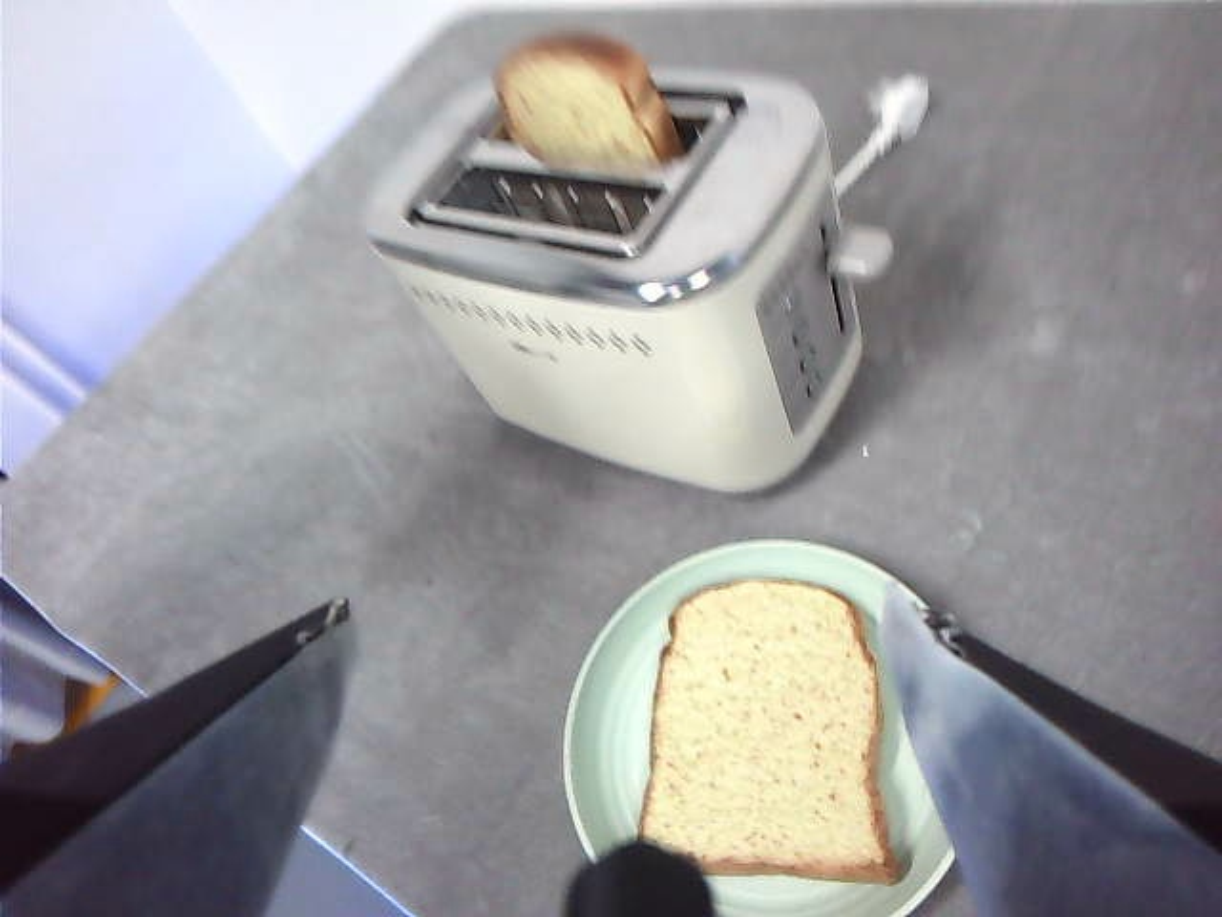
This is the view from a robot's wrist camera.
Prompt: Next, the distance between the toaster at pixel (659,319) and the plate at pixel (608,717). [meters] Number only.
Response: 0.211

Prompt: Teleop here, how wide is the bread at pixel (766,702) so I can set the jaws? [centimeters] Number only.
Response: 10.9

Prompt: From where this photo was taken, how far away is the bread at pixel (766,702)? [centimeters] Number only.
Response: 42.3

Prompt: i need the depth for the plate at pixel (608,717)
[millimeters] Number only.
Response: 455

